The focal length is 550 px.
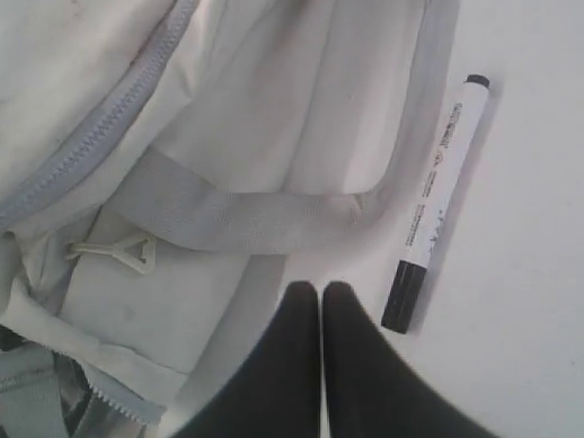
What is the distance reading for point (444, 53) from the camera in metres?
0.31

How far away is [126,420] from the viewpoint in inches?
14.08

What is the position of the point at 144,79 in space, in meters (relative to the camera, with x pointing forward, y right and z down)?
(0.279, -0.074, -0.070)

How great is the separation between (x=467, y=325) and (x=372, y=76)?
15.5 cm

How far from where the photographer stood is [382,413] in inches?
2.81

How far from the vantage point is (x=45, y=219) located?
0.913ft

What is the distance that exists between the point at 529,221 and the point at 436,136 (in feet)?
0.22

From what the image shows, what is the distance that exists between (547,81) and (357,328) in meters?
0.23

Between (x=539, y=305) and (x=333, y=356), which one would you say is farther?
(x=539, y=305)

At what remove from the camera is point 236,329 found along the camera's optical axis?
0.33m

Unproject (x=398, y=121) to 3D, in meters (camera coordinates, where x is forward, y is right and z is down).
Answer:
(0.312, 0.060, -0.056)

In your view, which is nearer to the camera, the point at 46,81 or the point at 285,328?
the point at 285,328

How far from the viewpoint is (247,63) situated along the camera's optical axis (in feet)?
1.09

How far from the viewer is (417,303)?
10.96 inches

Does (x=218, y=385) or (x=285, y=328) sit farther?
(x=218, y=385)

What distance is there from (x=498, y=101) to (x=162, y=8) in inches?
7.15

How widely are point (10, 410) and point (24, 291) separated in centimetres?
9.6

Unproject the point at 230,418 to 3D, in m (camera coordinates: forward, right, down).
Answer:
(0.073, -0.008, 0.025)

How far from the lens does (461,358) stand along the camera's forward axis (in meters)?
0.26

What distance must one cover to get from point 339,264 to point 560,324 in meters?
0.11

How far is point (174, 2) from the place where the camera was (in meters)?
0.29
